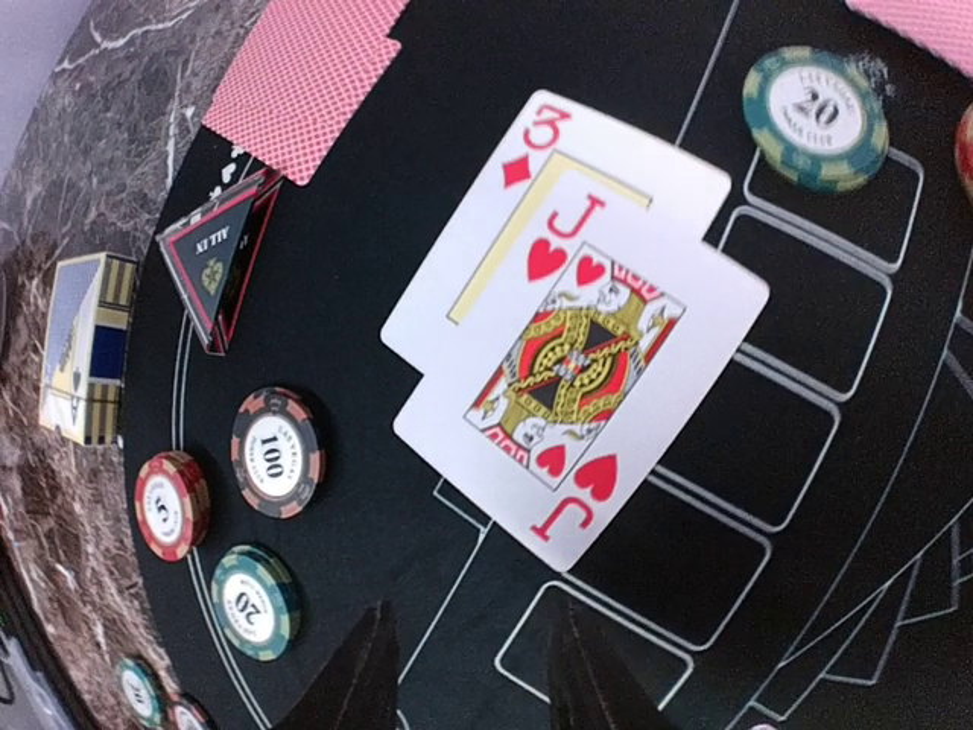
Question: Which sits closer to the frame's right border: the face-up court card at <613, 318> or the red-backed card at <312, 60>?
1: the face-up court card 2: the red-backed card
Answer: 1

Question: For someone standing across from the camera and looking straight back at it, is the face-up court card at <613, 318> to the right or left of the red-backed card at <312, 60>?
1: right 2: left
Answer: 2

